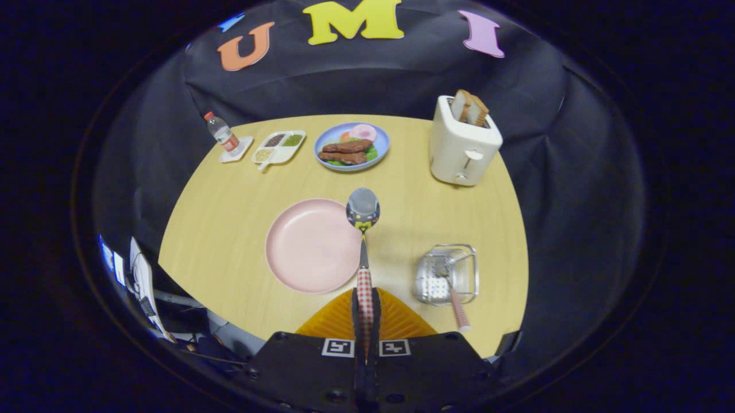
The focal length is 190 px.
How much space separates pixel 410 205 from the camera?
1.263 feet

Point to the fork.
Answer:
(453, 295)

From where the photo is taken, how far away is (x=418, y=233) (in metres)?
0.350

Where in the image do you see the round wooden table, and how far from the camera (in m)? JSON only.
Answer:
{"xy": [229, 201], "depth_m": 0.401}

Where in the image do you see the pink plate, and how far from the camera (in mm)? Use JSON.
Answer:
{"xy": [310, 245], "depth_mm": 337}

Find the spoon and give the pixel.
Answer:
(363,229)

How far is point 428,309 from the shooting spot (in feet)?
0.881

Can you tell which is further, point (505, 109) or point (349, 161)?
point (505, 109)

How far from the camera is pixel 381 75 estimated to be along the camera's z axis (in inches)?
18.98

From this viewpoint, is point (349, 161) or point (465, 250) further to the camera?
point (349, 161)

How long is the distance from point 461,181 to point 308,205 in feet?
1.118

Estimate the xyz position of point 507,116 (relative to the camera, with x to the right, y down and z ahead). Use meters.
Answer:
(0.560, -0.447, 0.508)

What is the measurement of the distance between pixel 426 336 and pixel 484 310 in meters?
0.304

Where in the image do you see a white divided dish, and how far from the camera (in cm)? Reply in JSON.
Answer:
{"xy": [279, 147], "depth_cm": 47.5}

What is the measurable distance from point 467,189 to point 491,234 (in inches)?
5.45

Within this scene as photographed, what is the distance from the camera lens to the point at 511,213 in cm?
35.9

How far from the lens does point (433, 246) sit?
0.333 m

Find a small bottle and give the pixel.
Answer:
(222, 133)

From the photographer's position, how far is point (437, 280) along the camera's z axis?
28.7 cm

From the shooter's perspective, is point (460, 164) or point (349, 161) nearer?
point (460, 164)

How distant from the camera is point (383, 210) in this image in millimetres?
380

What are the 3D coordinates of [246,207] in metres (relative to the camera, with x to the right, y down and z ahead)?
(-0.318, -0.006, 0.388)

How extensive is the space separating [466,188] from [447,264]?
0.221m
